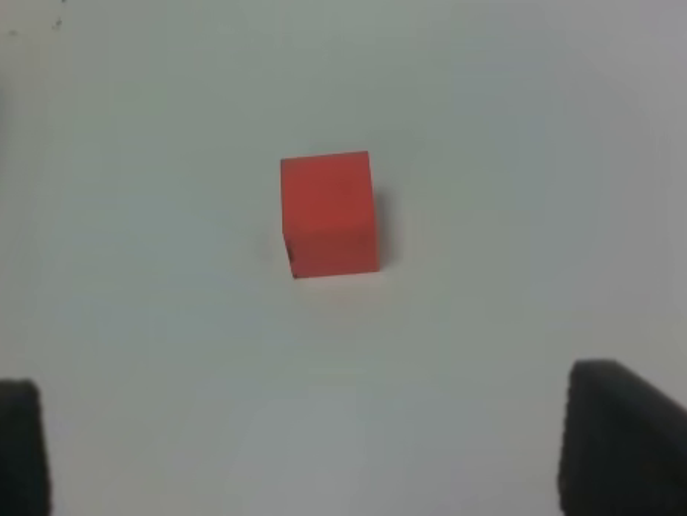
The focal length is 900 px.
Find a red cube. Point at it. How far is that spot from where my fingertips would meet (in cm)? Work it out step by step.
Where the fingertips would meet: pixel (283, 411), depth ≈ 12.0 cm
Red cube: pixel (328, 216), depth ≈ 36.7 cm
Ahead = object depth - fingertip depth = 36.7 - 12.0 = 24.7 cm
Right of the fingertips ≈ 2.4 cm
Down from the fingertips ≈ -1.8 cm
Distance = √(ahead² + right² + down²) = √(24.7² + 2.4² + (-1.8)²) = 24.9 cm
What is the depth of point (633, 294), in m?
0.371
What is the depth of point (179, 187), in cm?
43.5
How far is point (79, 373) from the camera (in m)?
0.379
